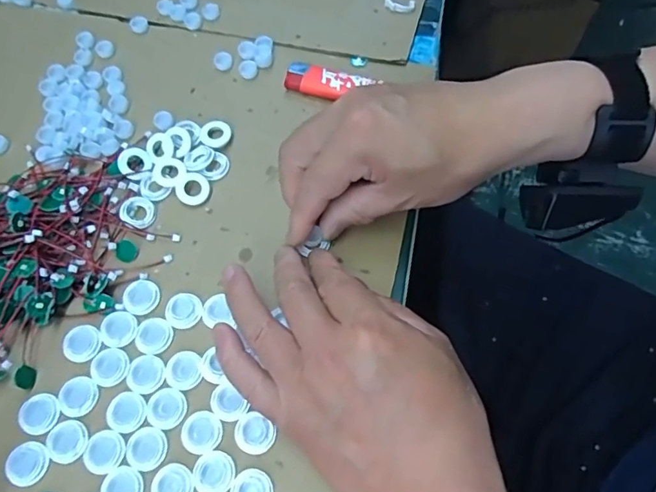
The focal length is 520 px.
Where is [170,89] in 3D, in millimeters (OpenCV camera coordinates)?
(-123, -122, 401)

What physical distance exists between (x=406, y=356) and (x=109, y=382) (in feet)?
0.590

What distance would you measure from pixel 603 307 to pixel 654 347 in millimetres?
51

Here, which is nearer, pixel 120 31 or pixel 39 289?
pixel 39 289

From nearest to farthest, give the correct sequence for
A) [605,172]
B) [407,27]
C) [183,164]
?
[605,172] < [183,164] < [407,27]

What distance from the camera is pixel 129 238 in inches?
13.62

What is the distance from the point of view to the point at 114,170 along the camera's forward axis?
1.191 feet

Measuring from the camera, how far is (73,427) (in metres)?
0.296

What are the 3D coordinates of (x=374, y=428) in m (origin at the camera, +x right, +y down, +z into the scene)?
(0.022, 0.087, 0.245)

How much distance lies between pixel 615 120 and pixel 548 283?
237mm

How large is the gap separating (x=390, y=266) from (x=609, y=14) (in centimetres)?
140.5

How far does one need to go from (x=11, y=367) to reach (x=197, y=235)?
0.135 m

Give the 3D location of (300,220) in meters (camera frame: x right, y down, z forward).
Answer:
(-0.016, -0.015, 0.310)

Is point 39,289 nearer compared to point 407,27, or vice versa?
point 39,289

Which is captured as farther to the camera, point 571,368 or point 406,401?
point 571,368

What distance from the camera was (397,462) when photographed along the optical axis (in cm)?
24.4

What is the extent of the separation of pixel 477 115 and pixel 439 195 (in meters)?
0.049

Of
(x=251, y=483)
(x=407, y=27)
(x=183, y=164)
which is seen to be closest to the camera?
(x=251, y=483)

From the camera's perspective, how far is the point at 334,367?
0.829ft

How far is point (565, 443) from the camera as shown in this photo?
1.306 feet

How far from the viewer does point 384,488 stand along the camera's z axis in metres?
0.248

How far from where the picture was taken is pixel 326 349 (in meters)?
0.258

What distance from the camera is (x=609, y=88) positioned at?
28.2 cm
